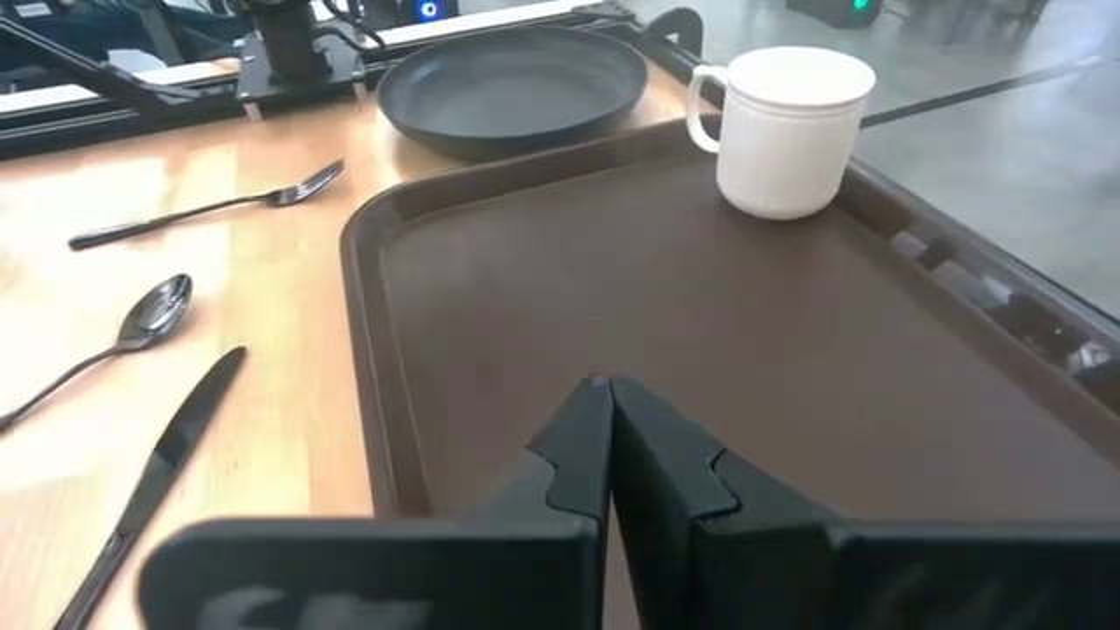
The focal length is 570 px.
Depth of the mug from the viewer? A rough figure will do. Say it as you would aloud.
Answer: Thirty-four centimetres
How wide is the mug, for grasping purposes? A rough figure will do. Say it as you would aloud.
Answer: Twelve centimetres
How far is the tray located at <562, 265> from where the picture was taken? A rough figure will do. Say it as you would aloud.
Answer: Thirty-seven centimetres
